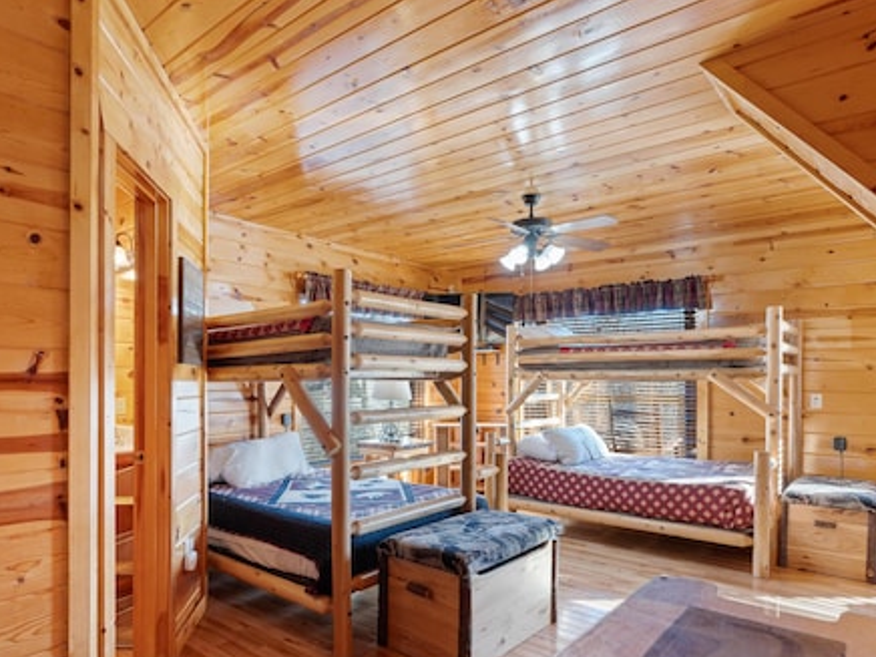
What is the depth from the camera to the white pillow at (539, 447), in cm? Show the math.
Opposite edges: (515, 448), (557, 453)
Physical size across the line of sight ~ 35.9 cm
Apparent size = sqrt((557 - 515)**2 + (453 - 448)**2) = 42 px
Focal length ~ 570 px
Depth = focal length * physical size / apparent size = 570 * 35.9 / 42 = 487.2 cm
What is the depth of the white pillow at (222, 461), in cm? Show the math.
Opposite edges: (225, 444), (211, 483)
Physical size across the line of sight ~ 29.1 cm
Apparent size = sqrt((225 - 211)**2 + (483 - 444)**2) = 41 px
Depth = focal length * physical size / apparent size = 570 * 29.1 / 41 = 404.6 cm
